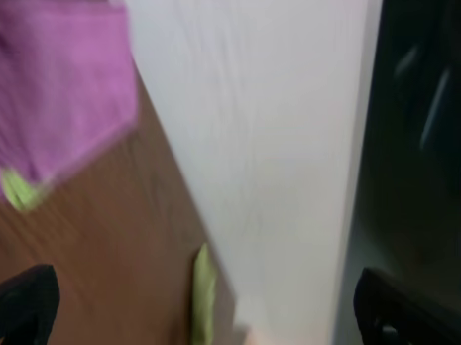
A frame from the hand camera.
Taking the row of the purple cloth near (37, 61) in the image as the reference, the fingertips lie below it.
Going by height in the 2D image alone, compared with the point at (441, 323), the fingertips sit higher.
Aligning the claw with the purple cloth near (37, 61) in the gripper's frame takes 10.8 centimetres to the left and 4.2 centimetres up.
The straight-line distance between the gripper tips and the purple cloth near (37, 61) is 18.8 centimetres.
